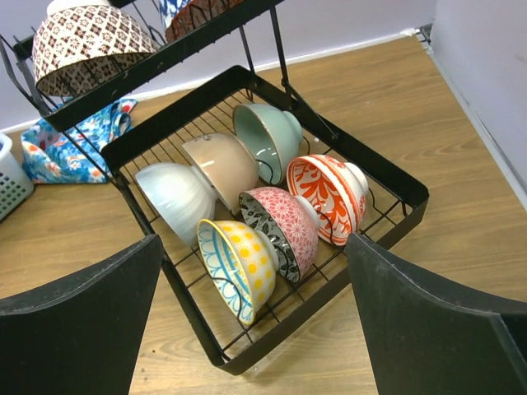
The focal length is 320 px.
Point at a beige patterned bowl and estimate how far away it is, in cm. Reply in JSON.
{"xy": [85, 44], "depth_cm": 24.7}
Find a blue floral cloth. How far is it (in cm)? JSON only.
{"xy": [53, 160], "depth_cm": 58.3}
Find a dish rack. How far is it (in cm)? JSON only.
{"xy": [233, 345], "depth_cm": 36.7}
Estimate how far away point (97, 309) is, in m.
0.094
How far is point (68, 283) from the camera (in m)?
0.092
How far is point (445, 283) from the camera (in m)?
0.088
